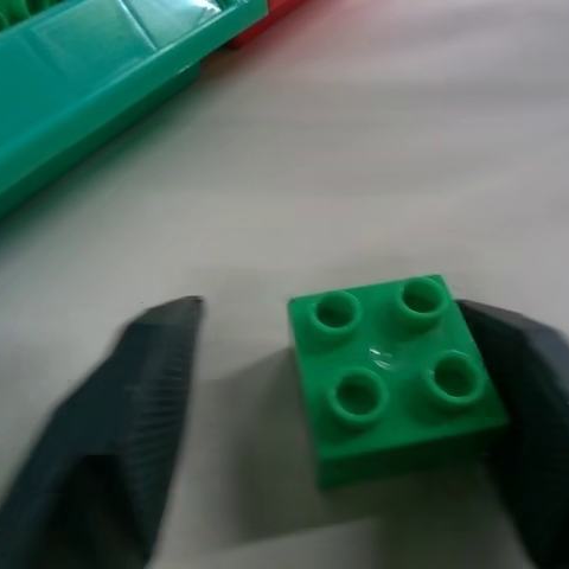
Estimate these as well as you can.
[INFO] the green block near (396, 377) grasp width: 3.1 cm
[INFO] depth to the green block near (396, 377): 7.9 cm
